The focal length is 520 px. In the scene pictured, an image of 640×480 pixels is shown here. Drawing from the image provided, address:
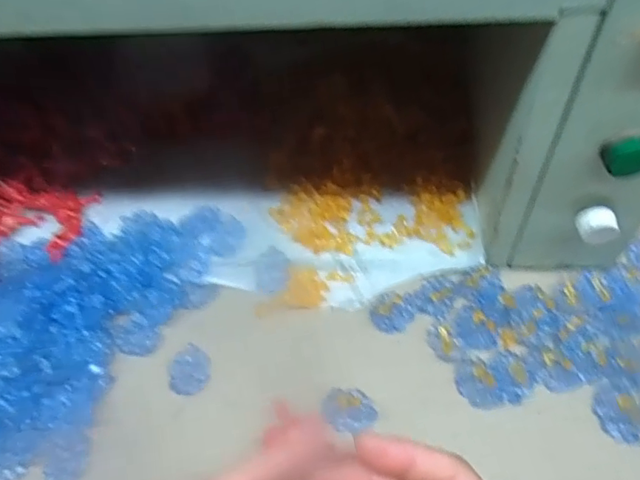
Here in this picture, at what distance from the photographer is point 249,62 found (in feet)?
1.651

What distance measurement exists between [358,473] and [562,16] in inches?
9.44

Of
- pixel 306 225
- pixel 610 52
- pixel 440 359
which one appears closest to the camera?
pixel 610 52

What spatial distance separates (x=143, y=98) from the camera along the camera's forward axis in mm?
500

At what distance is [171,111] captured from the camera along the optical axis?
0.507m

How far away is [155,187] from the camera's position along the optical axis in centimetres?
50.1

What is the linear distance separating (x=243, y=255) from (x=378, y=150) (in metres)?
0.155

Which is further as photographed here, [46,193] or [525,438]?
[46,193]

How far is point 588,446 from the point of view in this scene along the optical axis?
0.358m

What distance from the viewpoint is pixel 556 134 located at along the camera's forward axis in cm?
32.2

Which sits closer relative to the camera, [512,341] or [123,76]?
[512,341]

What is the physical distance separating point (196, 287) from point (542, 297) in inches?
11.17

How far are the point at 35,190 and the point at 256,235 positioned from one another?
0.211m

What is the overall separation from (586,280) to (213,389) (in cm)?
30.6

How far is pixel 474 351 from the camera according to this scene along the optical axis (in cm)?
39.4

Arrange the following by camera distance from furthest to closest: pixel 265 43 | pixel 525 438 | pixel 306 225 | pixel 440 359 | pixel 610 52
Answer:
pixel 265 43, pixel 306 225, pixel 440 359, pixel 525 438, pixel 610 52

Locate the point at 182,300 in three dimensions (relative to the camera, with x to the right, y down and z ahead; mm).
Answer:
(-115, 50, 436)

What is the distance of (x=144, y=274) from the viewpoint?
43.4 centimetres

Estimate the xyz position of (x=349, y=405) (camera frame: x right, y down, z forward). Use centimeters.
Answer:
(2.2, 12.1, 38.0)

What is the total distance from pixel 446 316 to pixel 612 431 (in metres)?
0.135

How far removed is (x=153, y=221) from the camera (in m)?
0.460

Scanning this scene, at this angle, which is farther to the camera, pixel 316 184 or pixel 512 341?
pixel 316 184

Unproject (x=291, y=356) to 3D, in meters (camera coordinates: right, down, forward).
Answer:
(-0.022, 0.091, 0.409)
